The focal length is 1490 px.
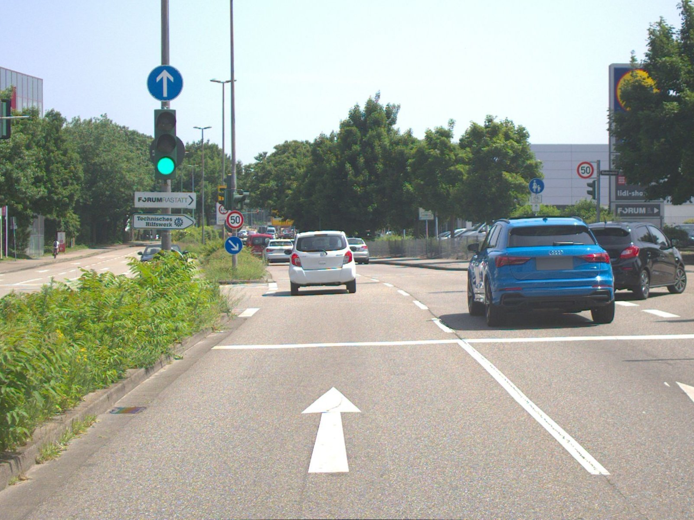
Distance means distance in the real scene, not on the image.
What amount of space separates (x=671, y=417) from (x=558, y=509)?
13.0 feet

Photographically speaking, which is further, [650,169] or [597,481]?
[650,169]

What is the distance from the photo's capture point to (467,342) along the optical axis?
19126mm

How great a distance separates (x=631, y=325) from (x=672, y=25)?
30516mm

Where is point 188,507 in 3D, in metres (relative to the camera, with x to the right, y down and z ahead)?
(-0.88, 1.36, 8.20)

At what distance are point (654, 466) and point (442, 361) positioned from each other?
24.0 feet

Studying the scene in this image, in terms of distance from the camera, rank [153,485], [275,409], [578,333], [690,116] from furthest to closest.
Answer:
[690,116] → [578,333] → [275,409] → [153,485]

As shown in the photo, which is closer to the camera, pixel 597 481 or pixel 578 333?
pixel 597 481

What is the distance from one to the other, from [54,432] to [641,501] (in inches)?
164

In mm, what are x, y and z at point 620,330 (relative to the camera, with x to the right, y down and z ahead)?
(3778, 966, 20543)

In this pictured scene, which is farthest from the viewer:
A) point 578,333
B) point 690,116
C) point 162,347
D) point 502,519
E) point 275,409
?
point 690,116

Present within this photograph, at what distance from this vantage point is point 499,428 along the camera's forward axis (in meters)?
11.2

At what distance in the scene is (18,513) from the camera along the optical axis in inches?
317

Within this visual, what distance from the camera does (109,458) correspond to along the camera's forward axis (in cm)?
986

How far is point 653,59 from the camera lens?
165ft

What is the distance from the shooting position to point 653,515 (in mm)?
7769

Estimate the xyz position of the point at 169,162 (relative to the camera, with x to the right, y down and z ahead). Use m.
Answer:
(-2.87, -1.57, 24.07)

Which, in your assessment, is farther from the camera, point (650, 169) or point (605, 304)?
point (650, 169)

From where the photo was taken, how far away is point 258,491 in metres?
8.74

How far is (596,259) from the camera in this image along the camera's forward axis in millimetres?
21048

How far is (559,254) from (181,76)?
717 cm

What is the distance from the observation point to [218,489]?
28.6 ft

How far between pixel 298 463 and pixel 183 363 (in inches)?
301
